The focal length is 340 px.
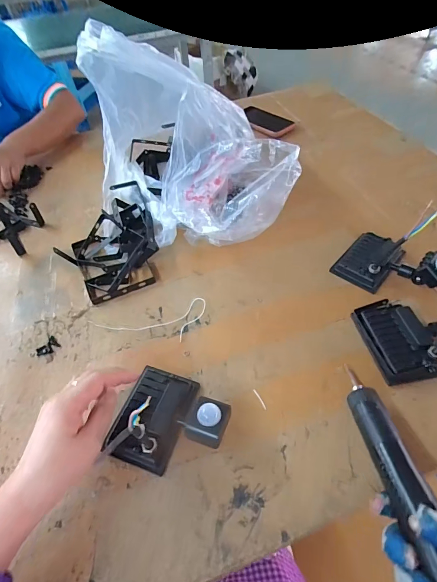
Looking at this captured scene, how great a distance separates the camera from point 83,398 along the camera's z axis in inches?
11.92

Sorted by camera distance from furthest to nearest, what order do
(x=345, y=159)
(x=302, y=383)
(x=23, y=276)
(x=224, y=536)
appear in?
(x=345, y=159) > (x=23, y=276) > (x=302, y=383) > (x=224, y=536)

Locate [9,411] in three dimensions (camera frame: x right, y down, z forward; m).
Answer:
(-0.255, 0.147, 0.410)

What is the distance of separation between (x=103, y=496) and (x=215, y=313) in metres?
0.253

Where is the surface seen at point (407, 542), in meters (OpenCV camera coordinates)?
(0.150, 0.199, 0.266)

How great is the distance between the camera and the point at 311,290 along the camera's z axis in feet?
1.723

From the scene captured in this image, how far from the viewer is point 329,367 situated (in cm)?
42.0

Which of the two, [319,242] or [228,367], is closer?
[228,367]

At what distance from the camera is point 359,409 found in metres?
0.358

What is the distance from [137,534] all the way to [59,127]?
2.720 ft

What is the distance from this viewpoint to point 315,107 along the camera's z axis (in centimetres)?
90.5

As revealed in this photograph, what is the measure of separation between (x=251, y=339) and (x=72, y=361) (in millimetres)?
244

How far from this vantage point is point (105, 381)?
1.047 ft

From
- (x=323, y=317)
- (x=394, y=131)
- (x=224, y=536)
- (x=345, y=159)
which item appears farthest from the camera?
(x=394, y=131)

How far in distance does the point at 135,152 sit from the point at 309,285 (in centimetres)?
50.6

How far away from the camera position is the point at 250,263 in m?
0.563

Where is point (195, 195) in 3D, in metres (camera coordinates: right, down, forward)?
(-0.039, -0.163, 0.573)

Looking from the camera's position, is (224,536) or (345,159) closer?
(224,536)

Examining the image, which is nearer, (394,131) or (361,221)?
(361,221)

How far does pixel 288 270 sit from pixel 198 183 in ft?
0.698

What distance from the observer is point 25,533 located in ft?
0.862

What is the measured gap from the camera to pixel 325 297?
51.1 cm

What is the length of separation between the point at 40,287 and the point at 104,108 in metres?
0.322
